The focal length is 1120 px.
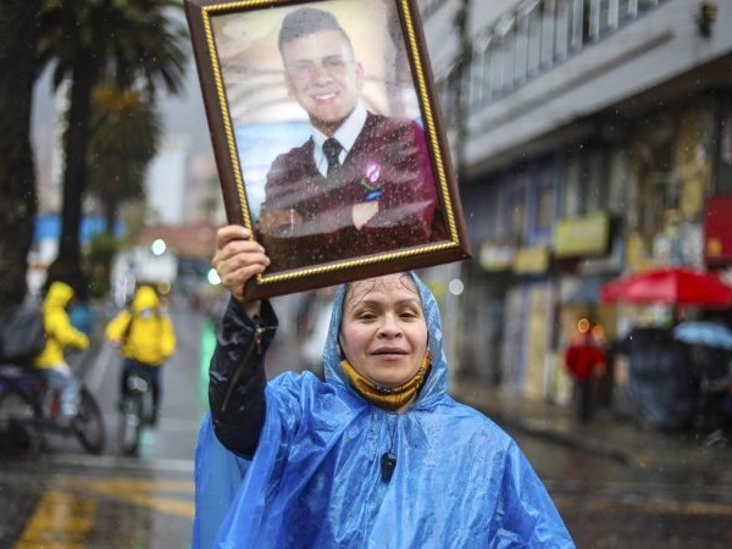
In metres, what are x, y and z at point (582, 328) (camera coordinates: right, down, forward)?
(3.69, 0.92, 19.05)

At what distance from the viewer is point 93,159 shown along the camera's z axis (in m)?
15.7

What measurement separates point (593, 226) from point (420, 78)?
1829cm

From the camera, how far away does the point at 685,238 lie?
17443 mm

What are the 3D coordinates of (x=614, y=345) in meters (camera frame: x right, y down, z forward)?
(4.10, 1.18, 18.49)

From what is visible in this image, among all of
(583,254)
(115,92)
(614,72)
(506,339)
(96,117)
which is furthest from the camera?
(506,339)

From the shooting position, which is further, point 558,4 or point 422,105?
point 558,4

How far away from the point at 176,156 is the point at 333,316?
44.8 meters

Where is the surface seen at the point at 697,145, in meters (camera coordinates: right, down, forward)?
(5.08, -1.98, 17.18)

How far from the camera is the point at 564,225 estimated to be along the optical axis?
22.5m

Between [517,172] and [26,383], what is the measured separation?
715 inches

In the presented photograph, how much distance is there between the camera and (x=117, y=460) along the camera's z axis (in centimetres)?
1046

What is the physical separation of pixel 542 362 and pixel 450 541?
873 inches

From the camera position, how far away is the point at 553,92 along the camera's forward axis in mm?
21098

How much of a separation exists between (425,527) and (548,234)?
72.8 feet

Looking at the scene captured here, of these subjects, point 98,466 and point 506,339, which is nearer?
point 98,466

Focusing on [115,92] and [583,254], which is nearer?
[115,92]

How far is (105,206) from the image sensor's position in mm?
45582

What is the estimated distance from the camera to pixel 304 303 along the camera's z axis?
1979 inches

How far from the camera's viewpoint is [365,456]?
9.16ft

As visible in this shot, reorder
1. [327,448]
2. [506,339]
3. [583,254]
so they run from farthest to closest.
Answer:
[506,339] → [583,254] → [327,448]

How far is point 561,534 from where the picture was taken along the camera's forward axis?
2.90 meters

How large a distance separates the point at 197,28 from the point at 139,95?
7.96m
